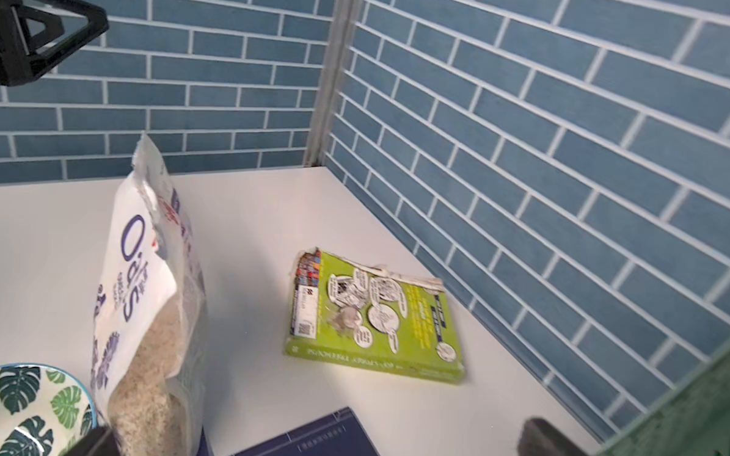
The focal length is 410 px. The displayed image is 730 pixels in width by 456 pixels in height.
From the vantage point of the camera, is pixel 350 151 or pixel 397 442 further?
pixel 350 151

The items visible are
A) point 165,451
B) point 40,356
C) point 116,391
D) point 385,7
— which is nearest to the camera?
point 116,391

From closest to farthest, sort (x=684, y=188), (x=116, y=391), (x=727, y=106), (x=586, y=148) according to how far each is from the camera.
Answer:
(x=116, y=391), (x=727, y=106), (x=684, y=188), (x=586, y=148)

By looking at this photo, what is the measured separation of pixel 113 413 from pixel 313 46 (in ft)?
2.10

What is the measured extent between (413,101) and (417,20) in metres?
0.12

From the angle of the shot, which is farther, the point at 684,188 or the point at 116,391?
the point at 684,188

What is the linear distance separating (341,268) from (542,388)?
0.913 feet

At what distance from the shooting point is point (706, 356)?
17.84 inches

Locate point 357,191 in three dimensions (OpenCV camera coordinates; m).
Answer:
(-0.021, -0.068, 0.806)

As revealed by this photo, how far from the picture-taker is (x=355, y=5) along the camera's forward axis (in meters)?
0.72

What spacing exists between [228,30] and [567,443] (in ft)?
2.26

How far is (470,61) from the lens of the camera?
58.9 cm

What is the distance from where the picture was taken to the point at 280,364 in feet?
1.45

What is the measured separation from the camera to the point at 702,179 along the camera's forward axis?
0.43 metres

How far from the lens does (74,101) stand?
21.79 inches

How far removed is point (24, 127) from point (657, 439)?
0.82 meters

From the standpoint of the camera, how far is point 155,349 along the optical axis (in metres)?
0.24

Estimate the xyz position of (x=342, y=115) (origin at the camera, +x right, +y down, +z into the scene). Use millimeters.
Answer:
(-50, -210, 814)

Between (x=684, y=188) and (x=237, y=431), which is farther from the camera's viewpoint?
(x=684, y=188)

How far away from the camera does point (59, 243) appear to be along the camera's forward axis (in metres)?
0.46

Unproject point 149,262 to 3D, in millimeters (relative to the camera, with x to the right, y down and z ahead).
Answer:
(-135, 20, 242)

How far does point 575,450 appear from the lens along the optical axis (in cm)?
9.0

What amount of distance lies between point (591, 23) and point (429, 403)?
42.5 centimetres
